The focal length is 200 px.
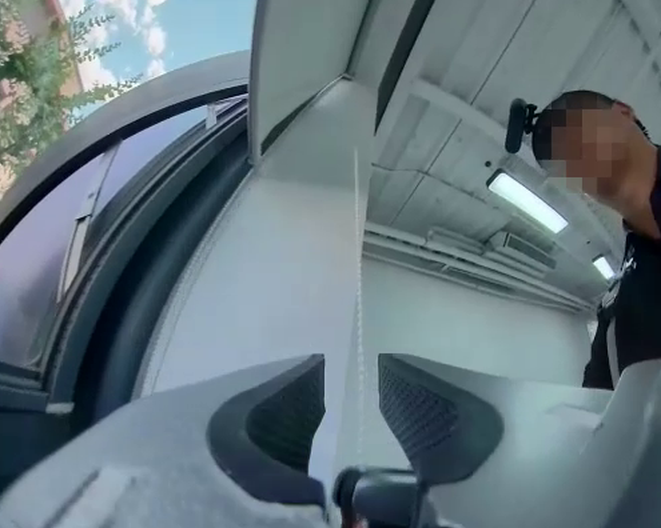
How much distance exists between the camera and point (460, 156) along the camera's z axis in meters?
1.368

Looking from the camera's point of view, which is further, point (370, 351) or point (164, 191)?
point (370, 351)

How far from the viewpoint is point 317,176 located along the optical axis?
38.0 centimetres

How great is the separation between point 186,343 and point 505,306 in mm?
3419

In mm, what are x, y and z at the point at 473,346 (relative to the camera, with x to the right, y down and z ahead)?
(1673, 989, 1965)

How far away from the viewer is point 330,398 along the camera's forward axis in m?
0.203

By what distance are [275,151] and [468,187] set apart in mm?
1881

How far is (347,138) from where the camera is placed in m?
0.490

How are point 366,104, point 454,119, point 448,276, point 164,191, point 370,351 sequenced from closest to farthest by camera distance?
point 164,191, point 366,104, point 454,119, point 370,351, point 448,276

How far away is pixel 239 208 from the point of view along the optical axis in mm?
306

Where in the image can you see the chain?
(358, 259)

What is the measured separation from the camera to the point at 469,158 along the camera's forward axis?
1.350m

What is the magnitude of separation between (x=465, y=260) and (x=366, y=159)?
211.1 centimetres

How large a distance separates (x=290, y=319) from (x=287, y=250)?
10.0cm

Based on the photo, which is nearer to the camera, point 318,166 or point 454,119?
point 318,166

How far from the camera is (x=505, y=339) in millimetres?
2058

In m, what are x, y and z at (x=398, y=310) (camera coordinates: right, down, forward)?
(0.713, 0.490, 2.022)

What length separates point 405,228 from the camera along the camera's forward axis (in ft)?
7.146
